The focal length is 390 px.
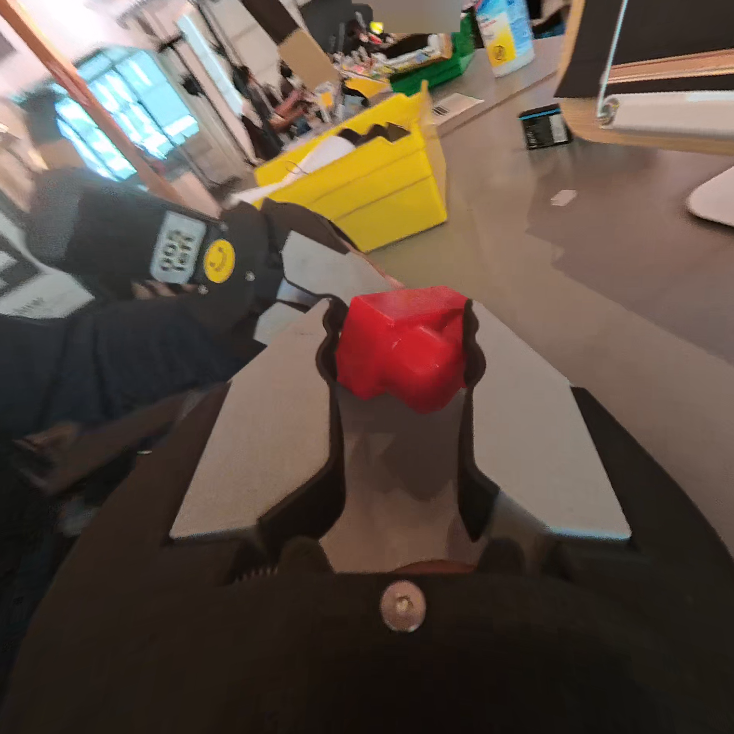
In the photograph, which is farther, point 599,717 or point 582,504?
point 582,504

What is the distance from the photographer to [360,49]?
12.774 ft

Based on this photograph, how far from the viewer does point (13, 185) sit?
2.394m

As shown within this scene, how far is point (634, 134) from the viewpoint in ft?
0.573

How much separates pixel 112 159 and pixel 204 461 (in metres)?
6.408

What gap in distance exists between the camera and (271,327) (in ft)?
0.703

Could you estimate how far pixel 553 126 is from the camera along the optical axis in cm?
37.7

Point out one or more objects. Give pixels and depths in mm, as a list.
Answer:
- grey table (640, 327): 192 mm
- yellow bin (369, 197): 374 mm

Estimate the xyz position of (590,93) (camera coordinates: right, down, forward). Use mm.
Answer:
(125, -154, 195)

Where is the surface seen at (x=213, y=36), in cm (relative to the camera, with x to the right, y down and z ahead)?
(-55.9, -122.6, 139.6)

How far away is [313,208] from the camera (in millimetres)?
389

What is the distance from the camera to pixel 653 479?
2.67 inches

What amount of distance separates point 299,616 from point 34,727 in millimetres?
29

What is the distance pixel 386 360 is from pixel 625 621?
85 millimetres

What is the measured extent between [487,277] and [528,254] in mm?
36

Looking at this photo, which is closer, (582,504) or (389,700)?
(389,700)

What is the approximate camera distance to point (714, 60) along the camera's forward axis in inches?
5.37
